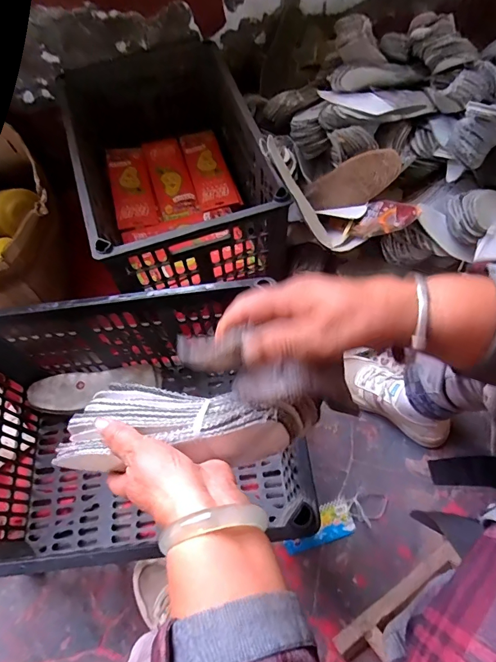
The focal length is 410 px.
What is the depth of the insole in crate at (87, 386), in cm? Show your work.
Edge pixels: (27, 400), (161, 378)
Actual size: about 25.9 cm
Size in pixels = sqrt((161 - 27)^2 + (400 - 378)^2) = 136 px
Distance from the camera = focal length * actual size / size in pixels = 410 * 25.9 / 136 = 78.1 cm
